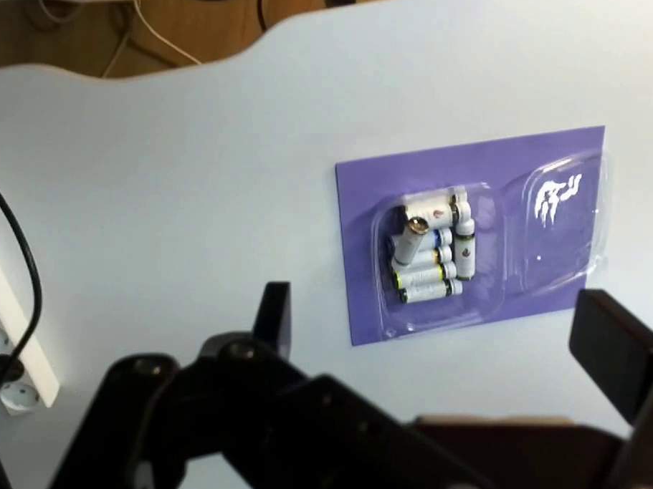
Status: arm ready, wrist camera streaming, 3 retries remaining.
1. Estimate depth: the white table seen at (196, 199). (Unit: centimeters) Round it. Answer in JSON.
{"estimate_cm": 58}
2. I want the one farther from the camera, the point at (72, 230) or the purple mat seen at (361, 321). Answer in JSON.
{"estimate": "purple mat seen at (361, 321)"}
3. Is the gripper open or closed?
It is open.
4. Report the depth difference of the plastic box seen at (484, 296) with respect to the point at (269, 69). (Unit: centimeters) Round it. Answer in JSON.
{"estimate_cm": 15}
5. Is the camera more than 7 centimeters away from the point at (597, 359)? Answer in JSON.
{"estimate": true}
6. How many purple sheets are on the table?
There is one purple sheet on the table.
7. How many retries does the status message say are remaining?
The status message says 3 retries are remaining.
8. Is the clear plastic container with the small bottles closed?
No, the clear plastic container is open, with its lid folded out to the side.
